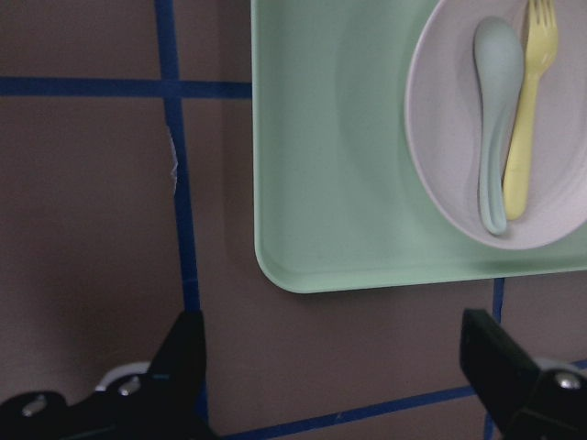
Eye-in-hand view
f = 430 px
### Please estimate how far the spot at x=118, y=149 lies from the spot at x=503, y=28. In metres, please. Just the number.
0.260

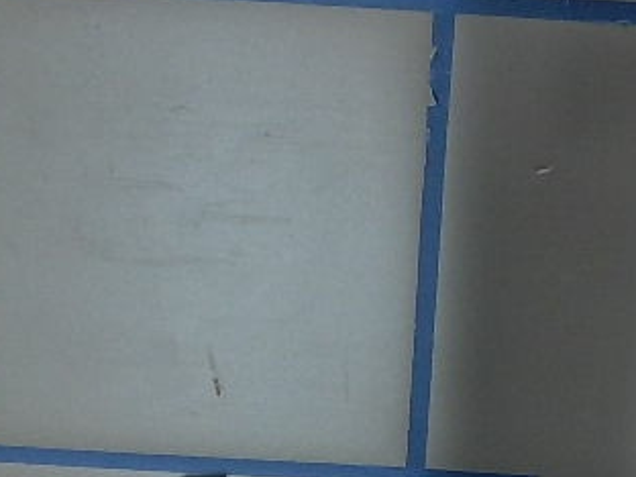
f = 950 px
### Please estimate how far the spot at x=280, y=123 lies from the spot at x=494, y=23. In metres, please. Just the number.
0.107

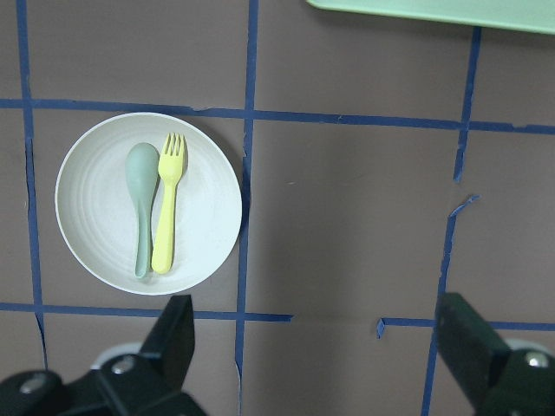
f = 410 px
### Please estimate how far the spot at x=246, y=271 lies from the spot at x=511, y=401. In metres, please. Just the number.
0.410

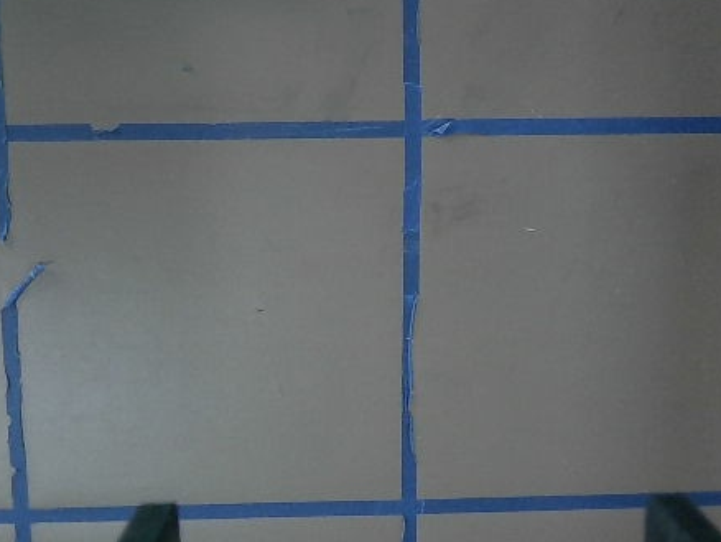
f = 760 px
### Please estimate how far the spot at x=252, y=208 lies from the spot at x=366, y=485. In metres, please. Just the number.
0.195

